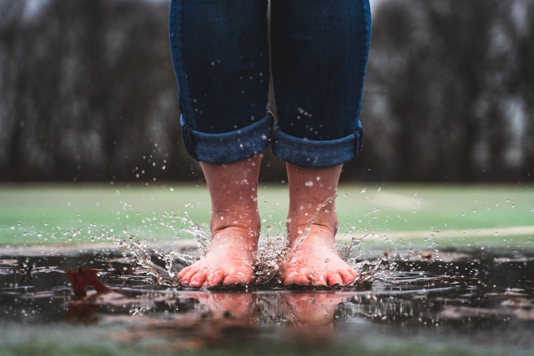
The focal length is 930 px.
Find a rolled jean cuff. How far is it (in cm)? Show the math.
Location: (228, 141)
Opposite edges: (185, 148), (269, 136)
Size in pixels = √((269 - 185)² + (148 - 136)²) = 85 px
True size ≈ 13.5 cm
Depth = focal length · true size / size in pixels = 930 · 13.5 / 85 = 147.7 cm
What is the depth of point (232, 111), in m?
1.456
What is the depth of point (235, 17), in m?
1.410
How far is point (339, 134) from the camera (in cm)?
149.0
